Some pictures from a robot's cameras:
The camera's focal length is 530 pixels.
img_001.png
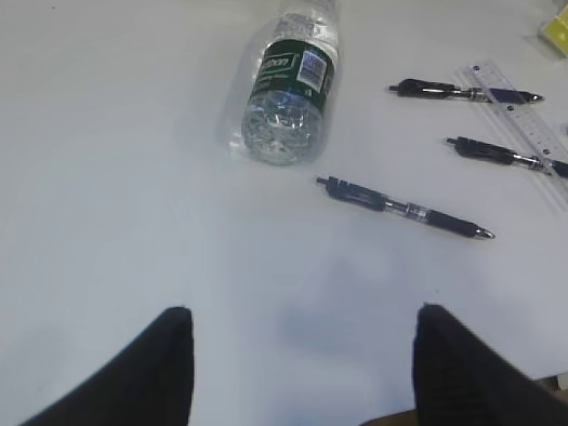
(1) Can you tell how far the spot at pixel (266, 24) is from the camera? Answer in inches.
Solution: Maybe 19.2 in.
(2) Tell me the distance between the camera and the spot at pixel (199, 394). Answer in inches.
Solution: The depth is 13.5 in.
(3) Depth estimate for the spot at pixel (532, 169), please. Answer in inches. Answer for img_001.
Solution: 17.8 in or so.
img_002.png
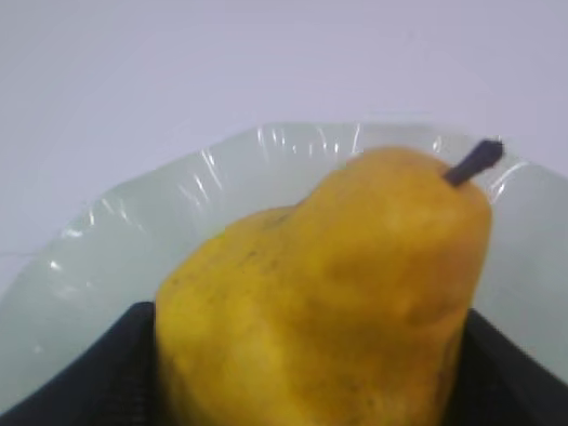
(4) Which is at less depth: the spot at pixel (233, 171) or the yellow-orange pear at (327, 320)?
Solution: It's the yellow-orange pear at (327, 320).
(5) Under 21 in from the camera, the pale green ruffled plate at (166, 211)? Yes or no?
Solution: yes
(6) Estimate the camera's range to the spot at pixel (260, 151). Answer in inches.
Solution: 8.9 in.
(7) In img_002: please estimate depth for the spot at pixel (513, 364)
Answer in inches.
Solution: I'd estimate 3.6 in.
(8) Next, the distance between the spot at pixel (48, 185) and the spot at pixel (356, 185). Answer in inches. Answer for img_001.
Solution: Around 9.0 in.
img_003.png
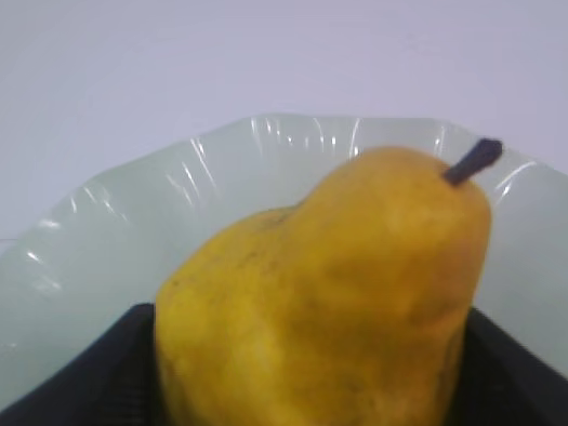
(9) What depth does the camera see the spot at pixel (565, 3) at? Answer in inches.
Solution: Close to 15.4 in.
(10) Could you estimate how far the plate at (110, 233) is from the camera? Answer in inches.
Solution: About 7.7 in from the camera.
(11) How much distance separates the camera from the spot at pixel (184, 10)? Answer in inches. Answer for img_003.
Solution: 17.6 in.
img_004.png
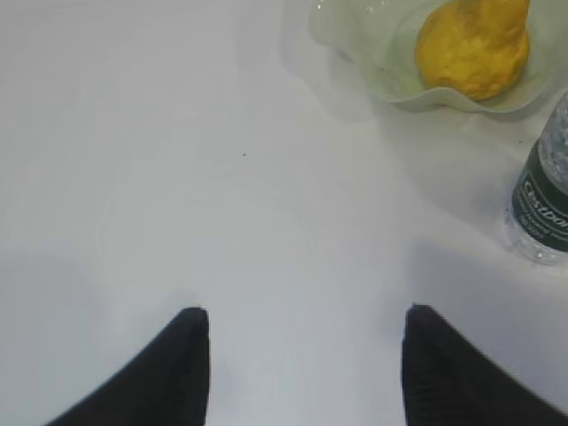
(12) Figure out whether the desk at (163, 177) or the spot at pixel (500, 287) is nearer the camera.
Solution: The spot at pixel (500, 287) is closer to the camera.
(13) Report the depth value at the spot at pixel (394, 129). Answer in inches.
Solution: I'd say 15.1 in.
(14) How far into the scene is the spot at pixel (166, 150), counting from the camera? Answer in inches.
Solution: 15.7 in.
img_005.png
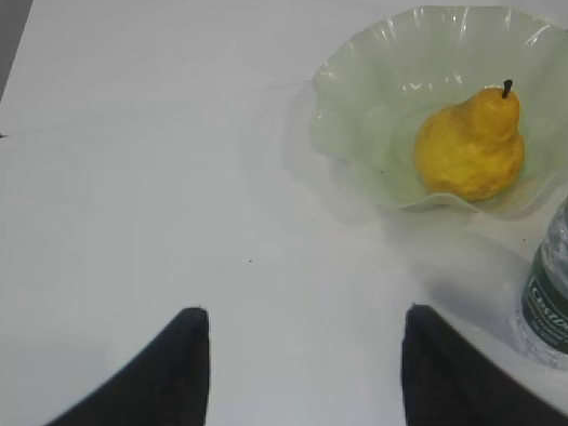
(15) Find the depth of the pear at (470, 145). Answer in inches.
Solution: Its depth is about 13.6 in.
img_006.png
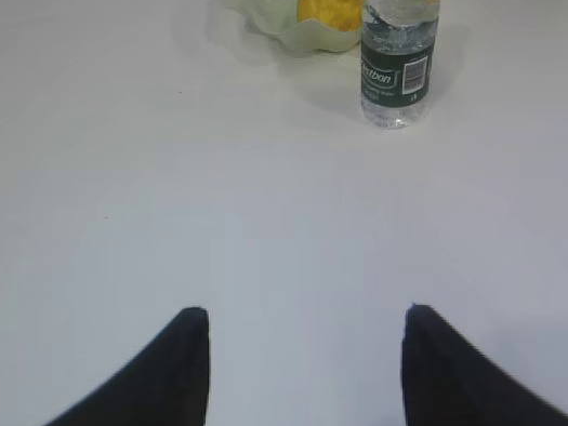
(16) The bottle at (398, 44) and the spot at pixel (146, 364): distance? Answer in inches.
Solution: Looks like 14.2 in.
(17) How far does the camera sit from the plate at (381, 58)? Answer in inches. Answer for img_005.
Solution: Maybe 17.9 in.
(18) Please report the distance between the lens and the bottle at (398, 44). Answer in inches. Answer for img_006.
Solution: Somewhere near 15.7 in.
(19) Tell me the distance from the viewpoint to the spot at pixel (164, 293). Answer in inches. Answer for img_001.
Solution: It's roughly 14.5 in from the lens.
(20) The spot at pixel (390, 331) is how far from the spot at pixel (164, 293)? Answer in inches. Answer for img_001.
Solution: My estimate is 6.3 in.
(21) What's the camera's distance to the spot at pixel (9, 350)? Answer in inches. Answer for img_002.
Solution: Depth: 6.7 in.
